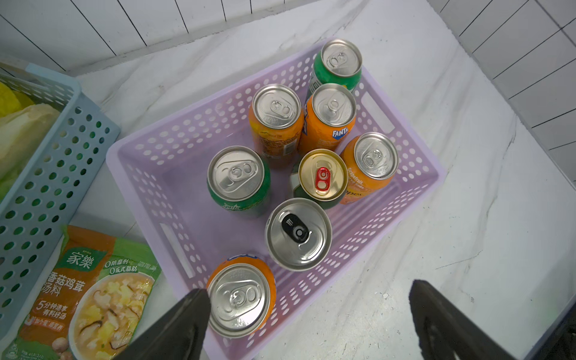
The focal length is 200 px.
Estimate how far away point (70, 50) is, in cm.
30.1
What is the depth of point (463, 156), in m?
0.380
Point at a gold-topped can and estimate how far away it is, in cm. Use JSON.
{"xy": [319, 176], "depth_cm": 20.9}
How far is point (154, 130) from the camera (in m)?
0.232
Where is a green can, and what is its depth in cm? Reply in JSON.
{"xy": [337, 68], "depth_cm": 24.7}
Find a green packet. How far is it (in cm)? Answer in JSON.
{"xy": [81, 323], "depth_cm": 23.3}
